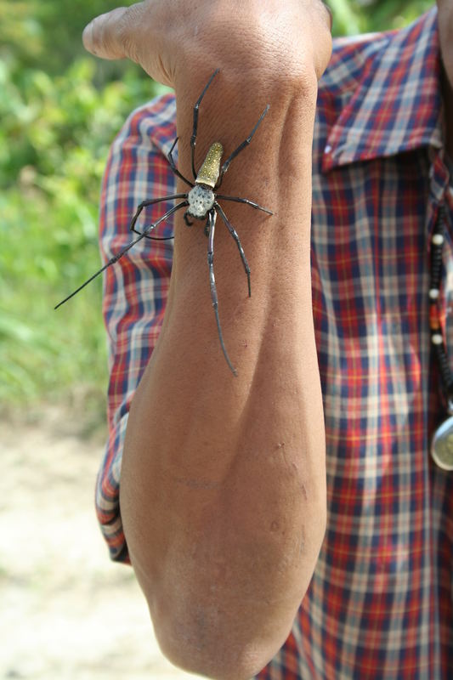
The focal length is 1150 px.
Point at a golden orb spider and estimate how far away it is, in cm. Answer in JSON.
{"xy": [197, 209], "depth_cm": 48.3}
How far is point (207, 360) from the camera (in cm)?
49.5
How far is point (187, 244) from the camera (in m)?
0.496
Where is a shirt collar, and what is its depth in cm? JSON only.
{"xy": [386, 94], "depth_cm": 62.0}
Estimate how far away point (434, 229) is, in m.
0.591
